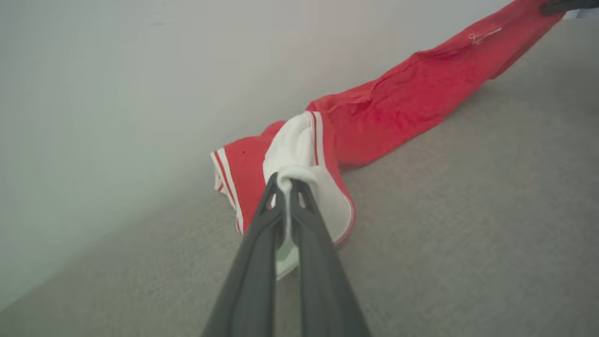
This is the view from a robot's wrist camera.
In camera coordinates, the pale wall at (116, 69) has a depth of 30.5 centimetres.
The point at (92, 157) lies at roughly 36.0 centimetres from the camera.
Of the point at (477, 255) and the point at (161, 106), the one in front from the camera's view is the point at (477, 255).
